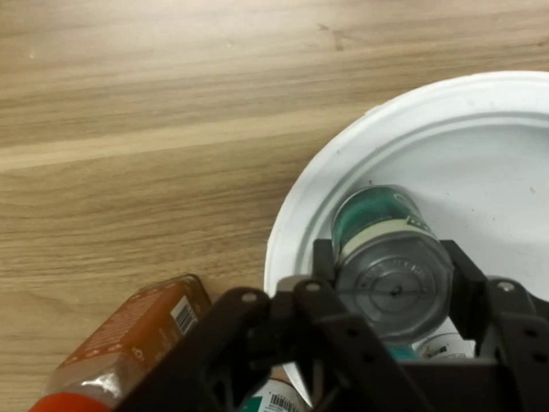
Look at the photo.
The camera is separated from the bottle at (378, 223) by 15 centimetres.
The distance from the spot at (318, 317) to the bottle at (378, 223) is 6 centimetres.
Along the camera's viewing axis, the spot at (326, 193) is 19 centimetres out.
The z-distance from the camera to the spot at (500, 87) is 16 centimetres.
